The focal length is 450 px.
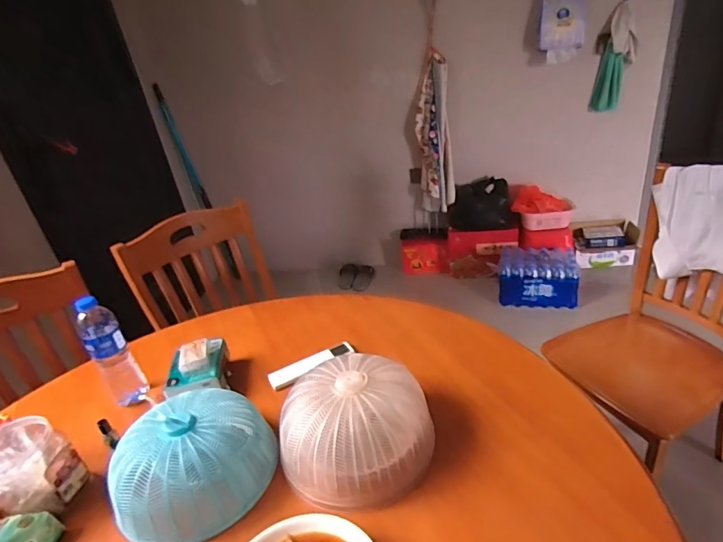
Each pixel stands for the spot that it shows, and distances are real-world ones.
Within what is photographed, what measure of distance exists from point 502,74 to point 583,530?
7.314ft

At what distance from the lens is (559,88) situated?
2226 mm

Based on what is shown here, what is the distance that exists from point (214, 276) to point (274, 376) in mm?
685

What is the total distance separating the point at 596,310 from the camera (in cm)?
206.0

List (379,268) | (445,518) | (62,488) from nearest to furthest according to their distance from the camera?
(445,518) < (62,488) < (379,268)

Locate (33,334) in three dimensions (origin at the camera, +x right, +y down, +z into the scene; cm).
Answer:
(-85.8, 16.8, 126.0)

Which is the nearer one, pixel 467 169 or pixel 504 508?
pixel 504 508

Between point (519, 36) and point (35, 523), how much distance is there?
246.2 centimetres

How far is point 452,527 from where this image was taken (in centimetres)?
59.4

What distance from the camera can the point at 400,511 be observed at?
0.624 metres

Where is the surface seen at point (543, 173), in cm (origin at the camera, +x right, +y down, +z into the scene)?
(101.3, -54.2, 242.9)

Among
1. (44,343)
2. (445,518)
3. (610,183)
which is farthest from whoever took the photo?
(610,183)

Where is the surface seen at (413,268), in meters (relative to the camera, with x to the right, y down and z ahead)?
(0.304, -0.013, 2.587)

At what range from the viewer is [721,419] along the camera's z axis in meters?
1.232

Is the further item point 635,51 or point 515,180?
point 515,180

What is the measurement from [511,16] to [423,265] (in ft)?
4.380

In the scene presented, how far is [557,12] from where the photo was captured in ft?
6.390

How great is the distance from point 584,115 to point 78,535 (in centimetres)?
249.2

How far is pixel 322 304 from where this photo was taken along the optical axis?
1.148 m

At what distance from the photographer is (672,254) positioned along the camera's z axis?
48.06 inches

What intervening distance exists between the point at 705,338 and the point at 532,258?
3.361ft

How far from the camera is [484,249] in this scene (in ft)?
7.792

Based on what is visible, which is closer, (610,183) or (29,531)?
(29,531)
